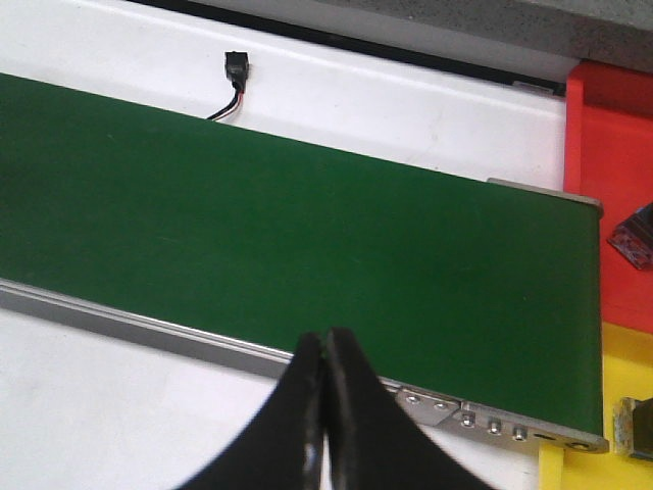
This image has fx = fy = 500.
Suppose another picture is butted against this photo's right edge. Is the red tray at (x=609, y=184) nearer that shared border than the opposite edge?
yes
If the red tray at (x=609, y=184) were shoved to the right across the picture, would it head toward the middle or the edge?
the edge
